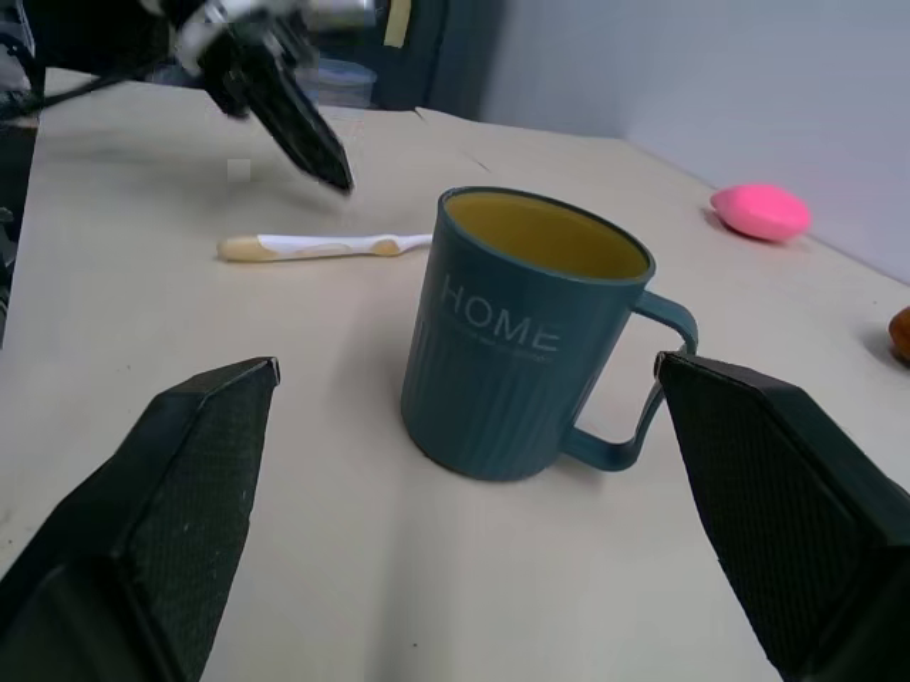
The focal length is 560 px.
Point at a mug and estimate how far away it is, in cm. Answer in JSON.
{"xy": [535, 283], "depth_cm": 16.0}
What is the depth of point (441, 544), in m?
0.18
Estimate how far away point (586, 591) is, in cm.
17.9
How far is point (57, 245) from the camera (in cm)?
27.5
